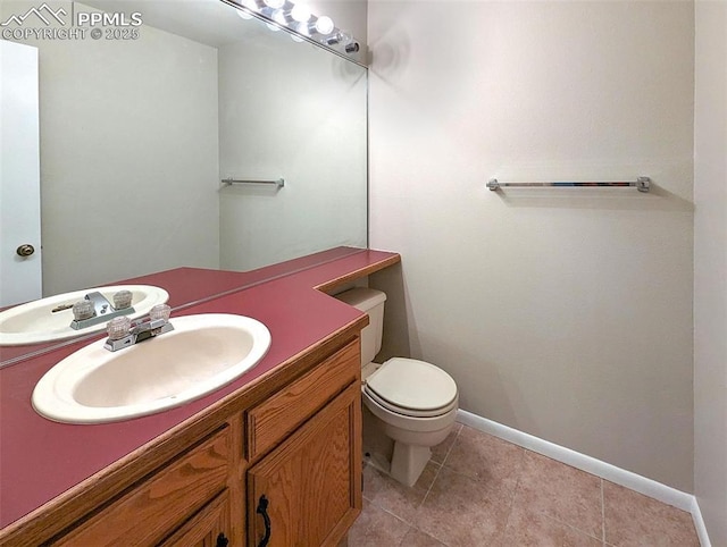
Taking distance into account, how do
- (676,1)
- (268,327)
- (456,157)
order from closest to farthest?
(268,327)
(676,1)
(456,157)

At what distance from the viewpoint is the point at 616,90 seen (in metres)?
1.40

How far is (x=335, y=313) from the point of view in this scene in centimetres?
118

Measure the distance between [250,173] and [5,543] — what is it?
1.35 metres

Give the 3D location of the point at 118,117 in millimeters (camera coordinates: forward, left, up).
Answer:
(1073, 707, 451)

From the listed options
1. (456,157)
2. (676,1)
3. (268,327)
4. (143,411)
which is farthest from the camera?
(456,157)

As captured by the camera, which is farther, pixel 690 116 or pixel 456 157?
pixel 456 157

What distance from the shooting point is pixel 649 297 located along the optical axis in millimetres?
1438

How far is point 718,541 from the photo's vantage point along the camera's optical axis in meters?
1.16

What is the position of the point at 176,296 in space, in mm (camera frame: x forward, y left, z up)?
(1233, 620, -77)

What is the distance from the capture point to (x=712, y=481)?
1.22m

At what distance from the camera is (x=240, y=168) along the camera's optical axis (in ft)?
4.93

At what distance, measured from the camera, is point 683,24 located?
128 cm

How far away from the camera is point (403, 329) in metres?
2.11

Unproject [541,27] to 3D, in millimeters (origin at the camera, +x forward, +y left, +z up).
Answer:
(1531, -733, 1013)

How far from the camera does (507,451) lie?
1782 mm

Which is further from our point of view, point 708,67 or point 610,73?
point 610,73

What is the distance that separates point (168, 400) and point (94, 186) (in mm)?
714

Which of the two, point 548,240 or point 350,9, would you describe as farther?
point 350,9

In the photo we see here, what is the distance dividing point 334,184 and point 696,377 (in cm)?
178

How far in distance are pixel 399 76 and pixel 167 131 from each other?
1.24m

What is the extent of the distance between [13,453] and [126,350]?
0.35 metres

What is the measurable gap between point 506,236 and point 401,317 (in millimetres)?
726
